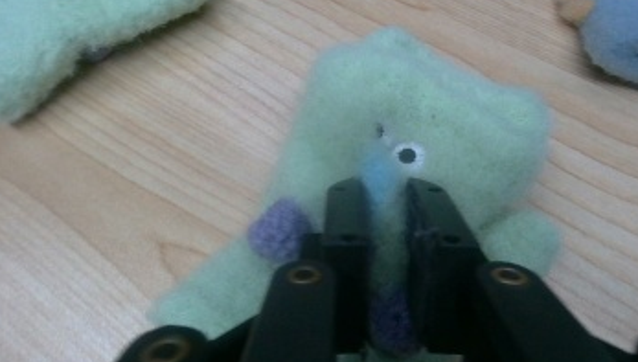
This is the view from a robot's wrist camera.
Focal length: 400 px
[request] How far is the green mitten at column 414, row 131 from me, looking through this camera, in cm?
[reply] 9.2 cm
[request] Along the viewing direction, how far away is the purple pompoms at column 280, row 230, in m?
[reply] 0.087 m
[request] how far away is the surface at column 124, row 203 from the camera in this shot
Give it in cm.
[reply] 12.6 cm
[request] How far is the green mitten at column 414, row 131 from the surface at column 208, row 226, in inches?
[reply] 2.6 in
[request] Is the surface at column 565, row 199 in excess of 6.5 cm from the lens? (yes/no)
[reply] Yes
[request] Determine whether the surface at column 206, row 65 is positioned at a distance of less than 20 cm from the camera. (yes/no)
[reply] Yes
